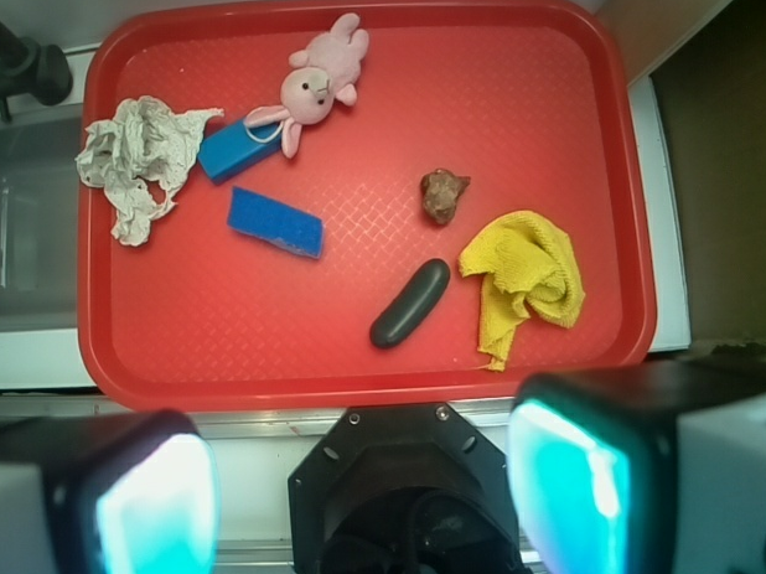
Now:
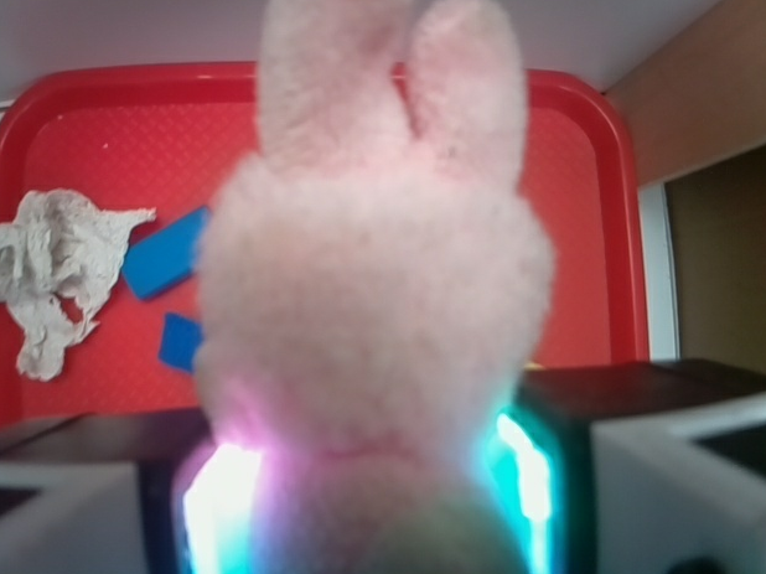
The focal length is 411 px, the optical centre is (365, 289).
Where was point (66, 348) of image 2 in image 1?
[151, 221]
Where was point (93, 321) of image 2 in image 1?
[173, 201]
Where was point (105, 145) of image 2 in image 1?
[181, 70]
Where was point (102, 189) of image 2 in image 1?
[179, 102]
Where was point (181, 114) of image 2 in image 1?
[242, 44]
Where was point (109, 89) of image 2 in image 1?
[185, 25]
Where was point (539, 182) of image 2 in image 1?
[540, 85]
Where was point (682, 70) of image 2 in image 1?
out of view
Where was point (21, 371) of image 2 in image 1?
[112, 243]
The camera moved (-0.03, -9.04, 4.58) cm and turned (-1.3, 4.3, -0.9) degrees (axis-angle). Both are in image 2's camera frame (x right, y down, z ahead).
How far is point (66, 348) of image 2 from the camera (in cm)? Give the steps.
Same point in image 1: (151, 221)
Lens distortion: too large to triangulate
Estimated depth ≈ 22.8 cm
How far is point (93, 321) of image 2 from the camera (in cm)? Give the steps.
Same point in image 1: (173, 201)
Lens distortion: too large to triangulate
Estimated depth ≈ 23.1 cm
